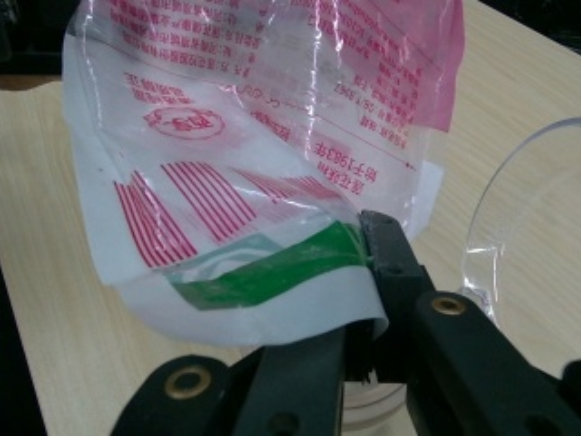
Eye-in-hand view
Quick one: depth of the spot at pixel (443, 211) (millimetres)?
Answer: 298
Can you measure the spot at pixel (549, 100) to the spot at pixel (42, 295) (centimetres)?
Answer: 47.0
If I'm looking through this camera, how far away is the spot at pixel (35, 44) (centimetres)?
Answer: 13.2
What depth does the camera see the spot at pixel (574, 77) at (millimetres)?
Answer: 407
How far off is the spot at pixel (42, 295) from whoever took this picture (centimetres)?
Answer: 26.4
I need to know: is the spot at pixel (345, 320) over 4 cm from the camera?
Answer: yes
